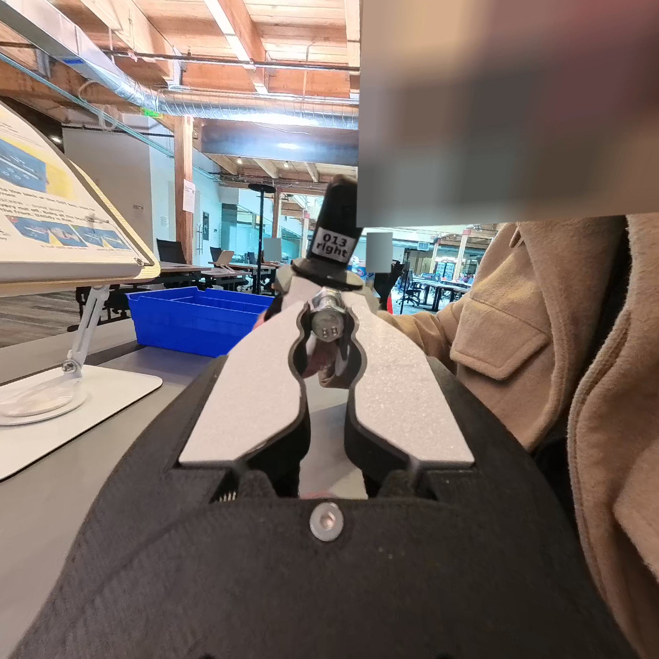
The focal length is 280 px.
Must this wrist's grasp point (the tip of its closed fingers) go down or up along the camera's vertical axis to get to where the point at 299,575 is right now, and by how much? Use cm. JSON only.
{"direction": "down", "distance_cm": 4.8}

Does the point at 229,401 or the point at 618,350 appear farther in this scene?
the point at 618,350

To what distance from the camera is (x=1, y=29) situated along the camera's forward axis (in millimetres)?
3322

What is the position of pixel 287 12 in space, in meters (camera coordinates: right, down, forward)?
(-0.447, -3.344, 2.913)

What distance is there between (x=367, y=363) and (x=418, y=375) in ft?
0.05

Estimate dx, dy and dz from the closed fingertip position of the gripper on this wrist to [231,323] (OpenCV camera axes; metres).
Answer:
(-0.178, -0.001, 0.357)

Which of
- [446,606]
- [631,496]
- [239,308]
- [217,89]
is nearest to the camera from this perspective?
[446,606]

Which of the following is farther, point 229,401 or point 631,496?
point 631,496

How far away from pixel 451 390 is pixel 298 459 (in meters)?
0.05

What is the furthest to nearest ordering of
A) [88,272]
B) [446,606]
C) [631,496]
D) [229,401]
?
1. [88,272]
2. [631,496]
3. [229,401]
4. [446,606]

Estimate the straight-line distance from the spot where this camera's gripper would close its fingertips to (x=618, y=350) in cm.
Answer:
14.9

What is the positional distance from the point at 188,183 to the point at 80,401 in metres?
4.79

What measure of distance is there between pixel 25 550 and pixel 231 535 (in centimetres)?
25.4

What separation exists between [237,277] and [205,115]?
210.6 cm

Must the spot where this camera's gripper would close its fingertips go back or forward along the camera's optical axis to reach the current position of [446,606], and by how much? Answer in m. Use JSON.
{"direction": "back", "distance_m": 0.103}

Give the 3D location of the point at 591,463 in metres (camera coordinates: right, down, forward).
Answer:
(0.138, 0.071, 0.146)

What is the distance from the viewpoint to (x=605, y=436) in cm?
14.5

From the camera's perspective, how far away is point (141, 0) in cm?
297.1

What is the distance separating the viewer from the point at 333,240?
0.28 metres

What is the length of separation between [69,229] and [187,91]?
4667 mm

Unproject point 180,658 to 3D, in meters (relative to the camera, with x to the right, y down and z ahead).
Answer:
(-0.019, 0.043, 0.036)

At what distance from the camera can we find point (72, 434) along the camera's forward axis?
0.937ft

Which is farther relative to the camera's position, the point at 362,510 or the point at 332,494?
the point at 332,494

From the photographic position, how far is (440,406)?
0.248 ft

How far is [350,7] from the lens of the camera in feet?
7.71

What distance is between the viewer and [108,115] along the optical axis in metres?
4.27

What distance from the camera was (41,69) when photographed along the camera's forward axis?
3.83 metres
